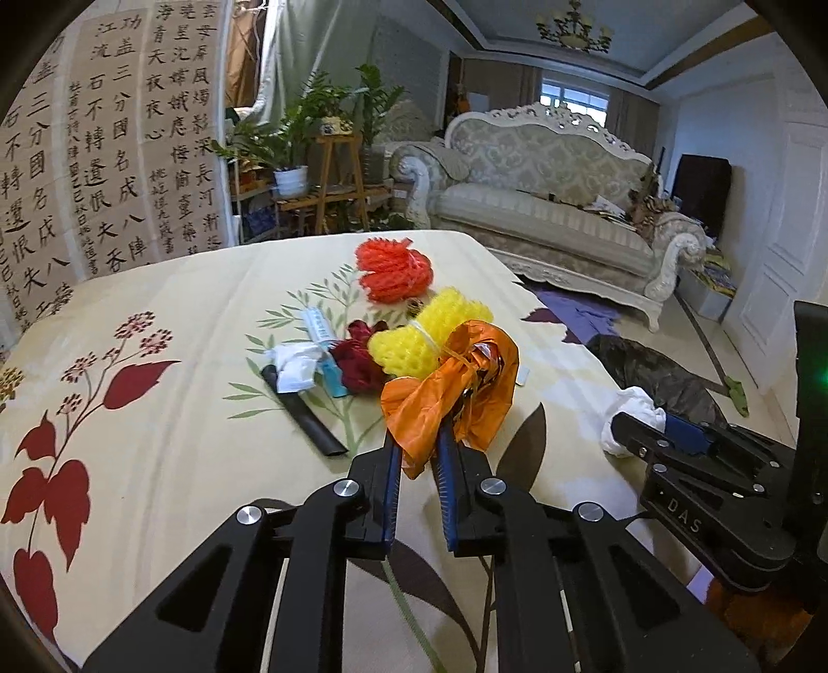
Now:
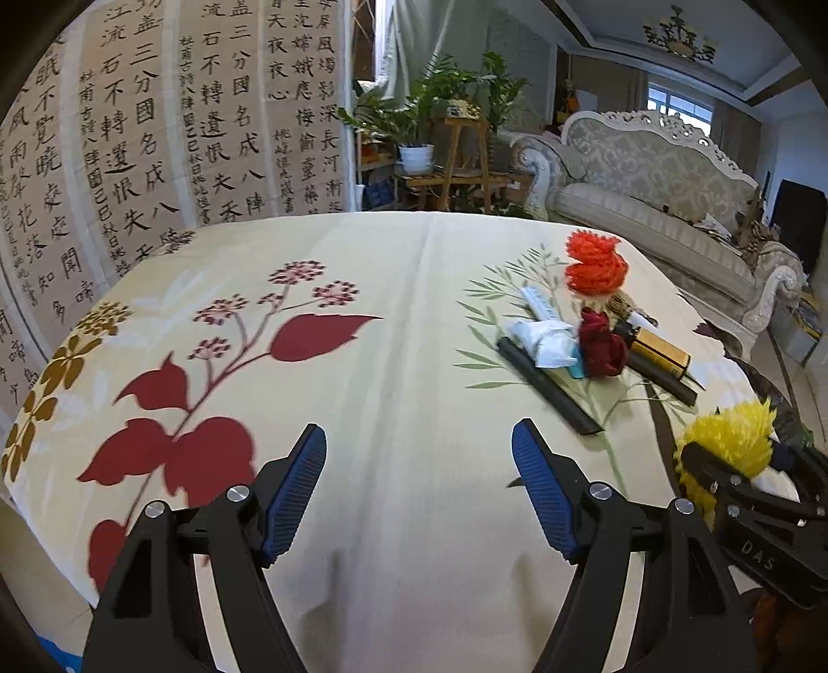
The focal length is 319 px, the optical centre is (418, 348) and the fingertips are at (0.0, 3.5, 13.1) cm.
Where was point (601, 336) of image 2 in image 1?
[348, 352]
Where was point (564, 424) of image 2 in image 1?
[310, 446]
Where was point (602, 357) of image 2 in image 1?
[352, 375]
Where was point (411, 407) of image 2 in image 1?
[182, 440]
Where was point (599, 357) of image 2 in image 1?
[349, 374]
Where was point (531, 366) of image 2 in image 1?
[278, 392]
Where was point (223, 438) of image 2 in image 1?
[73, 476]
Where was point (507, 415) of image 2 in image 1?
[256, 442]
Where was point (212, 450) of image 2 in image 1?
[68, 486]
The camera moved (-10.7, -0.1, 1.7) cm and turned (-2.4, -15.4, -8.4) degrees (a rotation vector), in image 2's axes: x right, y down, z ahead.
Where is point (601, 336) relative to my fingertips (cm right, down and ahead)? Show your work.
Same point in image 1: (348, 352)
Lens distortion: too large to triangulate
Depth ≈ 17.9 cm
Right of the camera ≈ 11.7 cm
Down from the camera ≈ -0.8 cm
Offset = (right, down, depth) - fingertips = (11.7, -0.8, 17.9) - (0.0, 3.5, 13.1) = (11.7, -4.3, 4.8) cm
Between the fingers? no
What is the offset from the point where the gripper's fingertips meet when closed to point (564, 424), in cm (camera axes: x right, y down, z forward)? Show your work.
Same point in image 1: (310, 446)
Lens distortion: too large to triangulate
Depth ≈ 16.8 cm
Right of the camera ≈ 8.6 cm
Down from the camera ≈ 4.4 cm
Offset = (right, down, depth) - fingertips = (8.6, 4.4, 16.8) - (0.0, 3.5, 13.1) = (8.6, 0.9, 3.7) cm
Between the fingers? no
